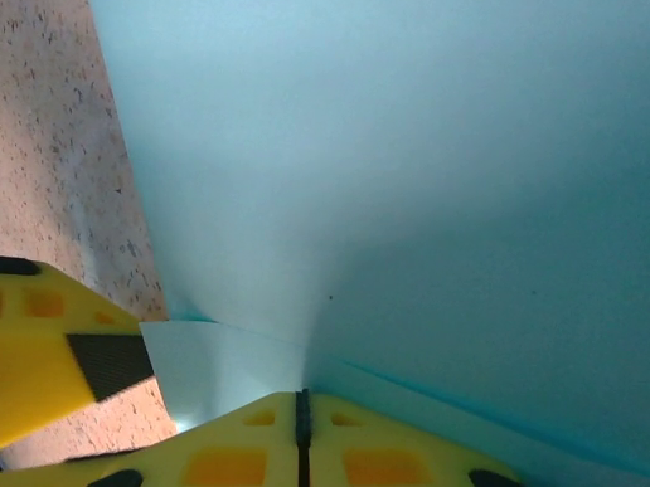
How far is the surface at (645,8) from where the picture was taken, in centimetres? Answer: about 4.6 centimetres
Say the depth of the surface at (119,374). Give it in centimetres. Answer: about 12.6 centimetres
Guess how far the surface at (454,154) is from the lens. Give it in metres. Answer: about 0.063 metres
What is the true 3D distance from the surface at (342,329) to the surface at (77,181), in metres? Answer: about 0.107 metres
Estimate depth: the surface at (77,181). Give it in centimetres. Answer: about 14.8 centimetres
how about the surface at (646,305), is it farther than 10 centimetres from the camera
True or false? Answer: false
